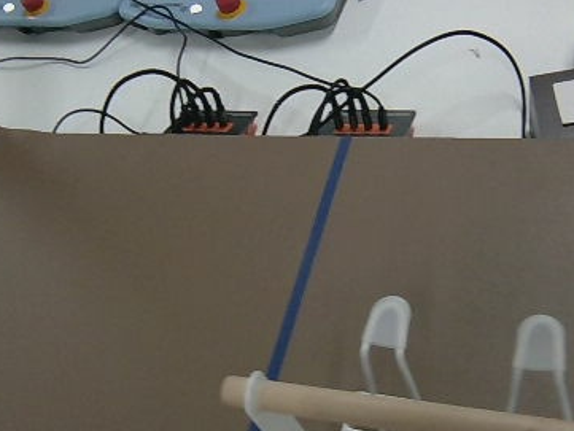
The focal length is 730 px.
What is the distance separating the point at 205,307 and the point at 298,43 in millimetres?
422

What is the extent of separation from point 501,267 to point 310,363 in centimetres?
15.0

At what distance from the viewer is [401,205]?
569mm

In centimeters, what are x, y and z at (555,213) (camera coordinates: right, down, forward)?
(19.3, -0.1, 52.4)

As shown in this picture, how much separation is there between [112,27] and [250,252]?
53.7 cm

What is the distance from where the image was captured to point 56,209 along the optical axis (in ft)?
2.22

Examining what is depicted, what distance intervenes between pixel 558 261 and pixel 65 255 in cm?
40.3

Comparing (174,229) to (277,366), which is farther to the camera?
(174,229)

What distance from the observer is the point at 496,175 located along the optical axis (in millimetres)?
559

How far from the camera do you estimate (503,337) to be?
0.48m

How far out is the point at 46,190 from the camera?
0.69m

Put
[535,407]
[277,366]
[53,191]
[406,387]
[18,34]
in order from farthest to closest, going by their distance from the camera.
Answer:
1. [18,34]
2. [53,191]
3. [277,366]
4. [406,387]
5. [535,407]

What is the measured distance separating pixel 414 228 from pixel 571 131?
169 millimetres

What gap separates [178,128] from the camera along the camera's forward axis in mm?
792

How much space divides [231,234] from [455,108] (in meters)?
0.29

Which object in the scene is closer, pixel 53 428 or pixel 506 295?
pixel 506 295

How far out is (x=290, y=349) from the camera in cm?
52.1

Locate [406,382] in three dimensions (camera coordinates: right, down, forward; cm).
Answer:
(7.9, 11.1, 48.0)

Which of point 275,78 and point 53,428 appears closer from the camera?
point 53,428

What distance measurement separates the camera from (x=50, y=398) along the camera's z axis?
55.5 centimetres

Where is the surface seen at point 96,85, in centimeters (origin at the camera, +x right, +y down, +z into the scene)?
(-23.7, -16.1, 94.2)

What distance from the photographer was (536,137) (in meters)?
0.63

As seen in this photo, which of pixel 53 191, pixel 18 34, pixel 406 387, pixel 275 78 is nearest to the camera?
pixel 406 387
